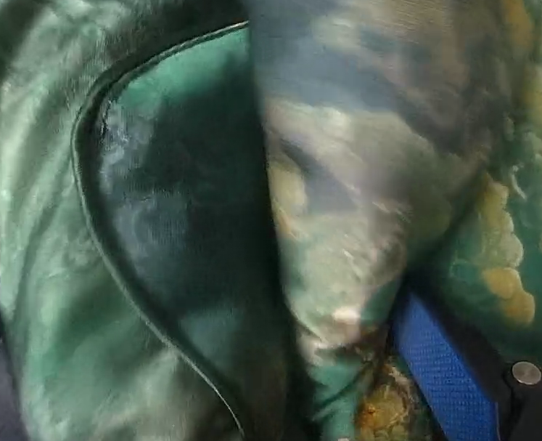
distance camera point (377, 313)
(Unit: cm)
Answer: roughly 8.9 cm
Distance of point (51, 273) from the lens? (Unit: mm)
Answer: roughly 77 mm
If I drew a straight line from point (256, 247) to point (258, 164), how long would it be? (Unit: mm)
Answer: roughly 17 mm
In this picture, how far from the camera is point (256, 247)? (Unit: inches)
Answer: roughly 3.5 in
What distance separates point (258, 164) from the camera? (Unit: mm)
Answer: roughly 90 mm
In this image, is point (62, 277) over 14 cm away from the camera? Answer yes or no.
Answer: no
